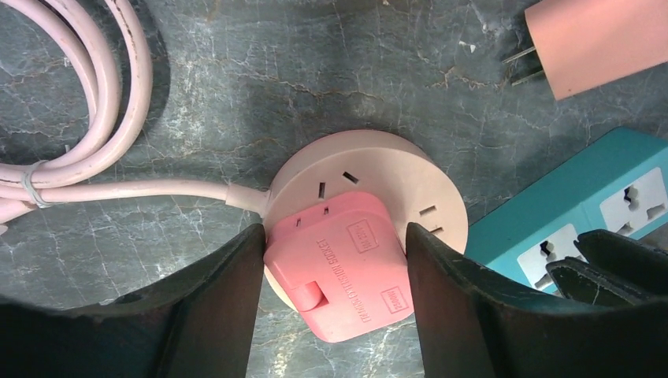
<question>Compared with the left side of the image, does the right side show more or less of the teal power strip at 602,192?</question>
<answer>More</answer>
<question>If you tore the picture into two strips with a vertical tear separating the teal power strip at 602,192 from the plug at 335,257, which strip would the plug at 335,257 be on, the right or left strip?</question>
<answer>Left</answer>
